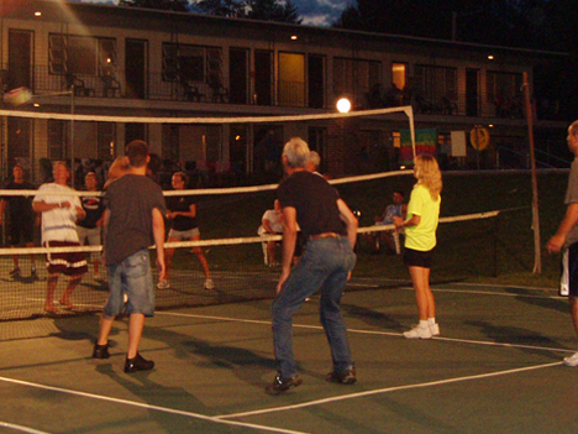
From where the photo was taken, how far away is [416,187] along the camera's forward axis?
9.75 meters

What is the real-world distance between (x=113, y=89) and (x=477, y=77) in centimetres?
1848

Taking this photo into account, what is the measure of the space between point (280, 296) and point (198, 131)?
24912 millimetres

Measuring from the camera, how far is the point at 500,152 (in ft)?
141

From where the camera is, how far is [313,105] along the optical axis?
41836mm

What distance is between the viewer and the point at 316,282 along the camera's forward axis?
7.08 m

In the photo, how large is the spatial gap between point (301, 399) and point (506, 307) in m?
6.02

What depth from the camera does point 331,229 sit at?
7.13 metres

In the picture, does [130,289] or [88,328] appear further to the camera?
[88,328]

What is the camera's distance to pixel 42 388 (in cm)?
730

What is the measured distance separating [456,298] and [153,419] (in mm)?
7755

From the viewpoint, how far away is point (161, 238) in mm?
8253

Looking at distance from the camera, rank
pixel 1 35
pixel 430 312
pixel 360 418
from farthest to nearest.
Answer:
pixel 1 35
pixel 430 312
pixel 360 418

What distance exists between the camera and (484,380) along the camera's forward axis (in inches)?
290

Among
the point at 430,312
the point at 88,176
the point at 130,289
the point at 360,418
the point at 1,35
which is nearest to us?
the point at 360,418

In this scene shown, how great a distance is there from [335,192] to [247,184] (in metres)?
12.3

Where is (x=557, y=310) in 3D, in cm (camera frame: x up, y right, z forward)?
(-109, 313, 1188)

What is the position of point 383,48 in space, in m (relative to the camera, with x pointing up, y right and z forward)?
(7.16, 4.03, 43.62)

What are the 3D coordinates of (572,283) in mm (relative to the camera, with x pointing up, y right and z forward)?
(-515, 2192, 7897)

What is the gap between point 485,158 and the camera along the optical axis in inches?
1636

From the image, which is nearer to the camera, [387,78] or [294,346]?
[294,346]

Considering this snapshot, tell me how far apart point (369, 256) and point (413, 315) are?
29.6 feet
